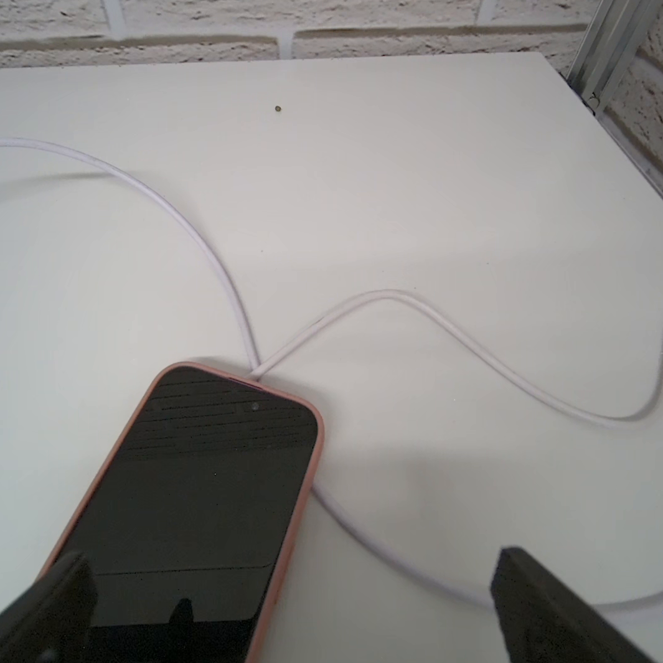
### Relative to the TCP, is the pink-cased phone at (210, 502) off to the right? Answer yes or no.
no

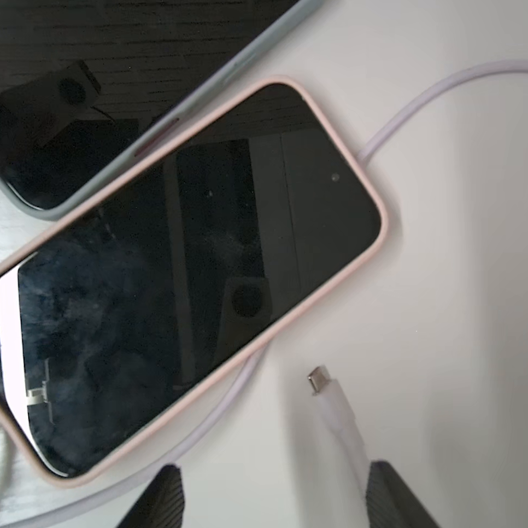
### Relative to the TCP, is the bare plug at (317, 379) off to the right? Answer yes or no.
yes

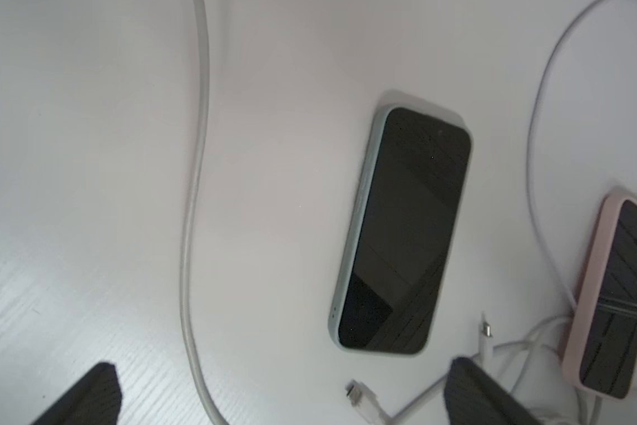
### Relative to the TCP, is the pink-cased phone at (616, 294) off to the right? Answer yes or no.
yes

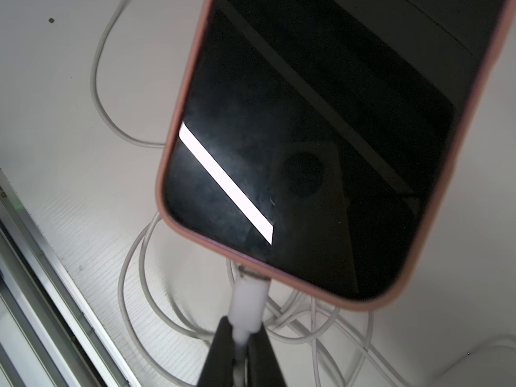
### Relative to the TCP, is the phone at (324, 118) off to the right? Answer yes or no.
yes

